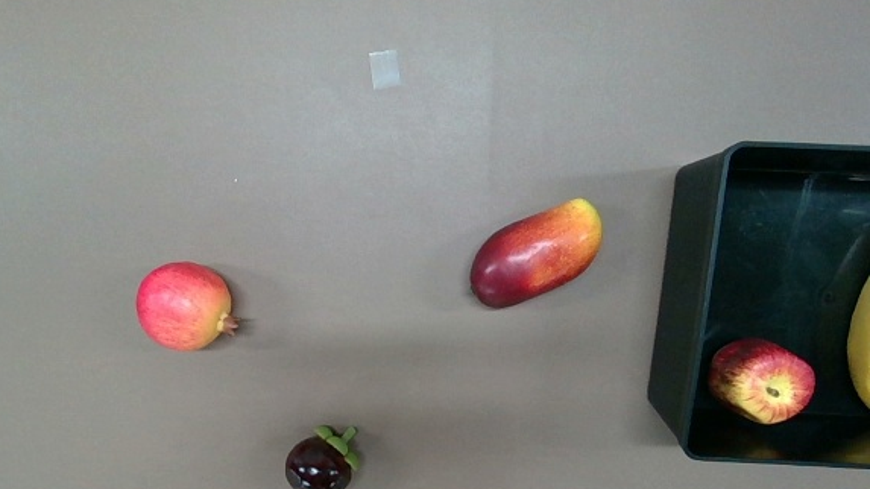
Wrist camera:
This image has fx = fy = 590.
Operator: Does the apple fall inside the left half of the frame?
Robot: no
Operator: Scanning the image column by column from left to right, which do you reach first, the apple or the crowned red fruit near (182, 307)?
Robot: the crowned red fruit
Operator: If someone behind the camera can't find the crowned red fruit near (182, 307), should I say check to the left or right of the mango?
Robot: left
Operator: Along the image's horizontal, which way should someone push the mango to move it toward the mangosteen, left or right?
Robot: left
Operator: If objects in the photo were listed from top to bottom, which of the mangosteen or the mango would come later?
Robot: the mangosteen
